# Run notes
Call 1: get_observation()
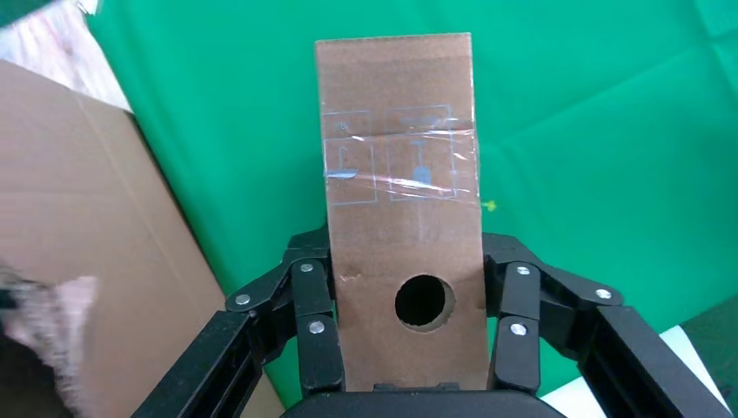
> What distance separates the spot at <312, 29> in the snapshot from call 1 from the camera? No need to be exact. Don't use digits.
forty-two centimetres
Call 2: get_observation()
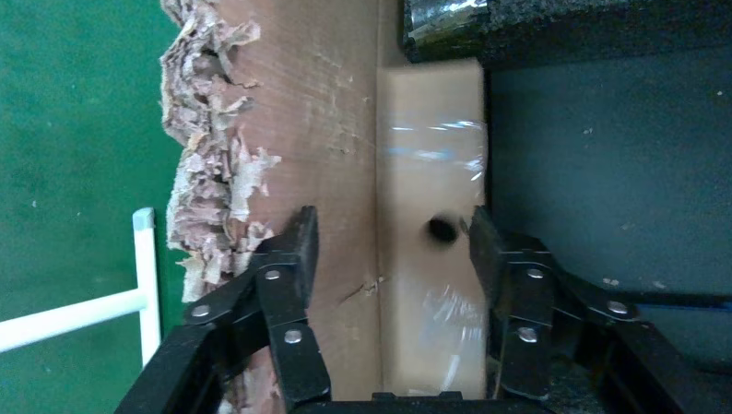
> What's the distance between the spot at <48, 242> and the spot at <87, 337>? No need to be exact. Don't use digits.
thirty-three centimetres
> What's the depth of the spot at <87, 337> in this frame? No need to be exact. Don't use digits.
one hundred twenty centimetres
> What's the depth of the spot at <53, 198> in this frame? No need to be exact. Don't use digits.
one hundred twenty-four centimetres
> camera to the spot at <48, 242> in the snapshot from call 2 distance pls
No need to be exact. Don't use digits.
one hundred twenty-six centimetres
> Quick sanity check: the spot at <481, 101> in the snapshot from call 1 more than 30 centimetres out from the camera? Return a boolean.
true
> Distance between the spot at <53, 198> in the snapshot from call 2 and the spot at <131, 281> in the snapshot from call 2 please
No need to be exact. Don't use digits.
thirty-eight centimetres
